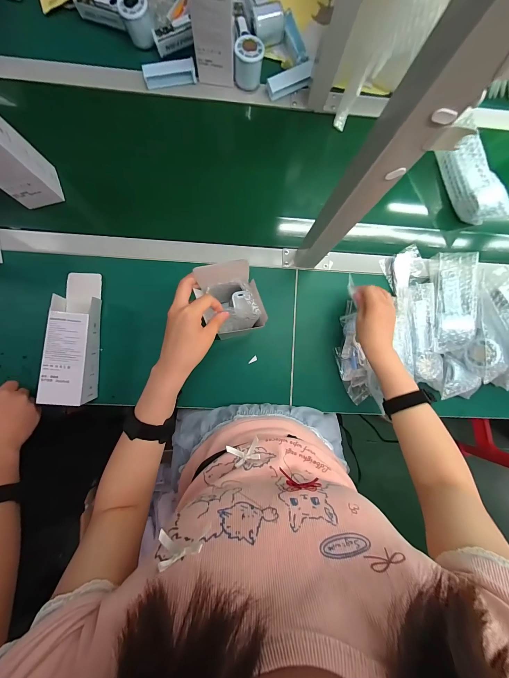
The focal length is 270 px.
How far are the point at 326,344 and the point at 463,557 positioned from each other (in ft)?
1.276

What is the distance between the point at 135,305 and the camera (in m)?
0.570

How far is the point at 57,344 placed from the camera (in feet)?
1.561

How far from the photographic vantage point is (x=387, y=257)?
1.897 ft

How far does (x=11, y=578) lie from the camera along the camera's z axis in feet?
1.086

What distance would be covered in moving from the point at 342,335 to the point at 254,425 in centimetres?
27.4

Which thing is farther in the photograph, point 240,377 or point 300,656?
point 240,377

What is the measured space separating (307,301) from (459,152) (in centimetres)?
41.6

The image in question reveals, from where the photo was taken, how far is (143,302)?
575 millimetres

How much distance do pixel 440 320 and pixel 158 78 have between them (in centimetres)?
73.1

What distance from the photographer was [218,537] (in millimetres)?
221

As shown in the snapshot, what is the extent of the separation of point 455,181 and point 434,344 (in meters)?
0.348

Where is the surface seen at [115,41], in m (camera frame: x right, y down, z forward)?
(-0.295, -0.631, 0.577)

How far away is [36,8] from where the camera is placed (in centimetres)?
55.0

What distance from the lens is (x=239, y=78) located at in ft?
1.807

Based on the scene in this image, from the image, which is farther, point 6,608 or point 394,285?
point 394,285

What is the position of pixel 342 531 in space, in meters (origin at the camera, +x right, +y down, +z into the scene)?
(0.072, 0.158, 0.223)

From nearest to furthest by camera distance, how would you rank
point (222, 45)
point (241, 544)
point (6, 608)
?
1. point (241, 544)
2. point (6, 608)
3. point (222, 45)

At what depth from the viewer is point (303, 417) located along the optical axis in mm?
482

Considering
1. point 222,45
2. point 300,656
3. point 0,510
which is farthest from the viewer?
point 222,45

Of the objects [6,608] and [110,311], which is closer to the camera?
[6,608]

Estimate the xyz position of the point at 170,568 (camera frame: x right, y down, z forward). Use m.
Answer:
(-0.062, 0.170, 0.201)

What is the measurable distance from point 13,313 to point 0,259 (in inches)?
4.21
